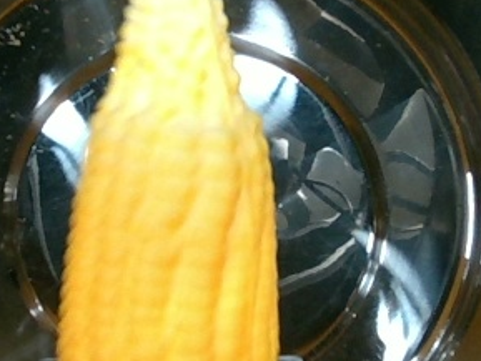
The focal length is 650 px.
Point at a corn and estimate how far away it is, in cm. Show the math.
Pixel: (167, 330)
Endpoints: (69, 244), (276, 246)
Size in the image = sqrt((276 - 69)^2 + (246 - 244)^2) = 207 px
Actual size: about 4.7 cm
Depth = focal length * actual size / size in the image = 650 * 4.7 / 207 = 14.8 cm
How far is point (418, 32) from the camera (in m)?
0.207
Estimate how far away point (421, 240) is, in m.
0.224
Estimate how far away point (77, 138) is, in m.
0.219
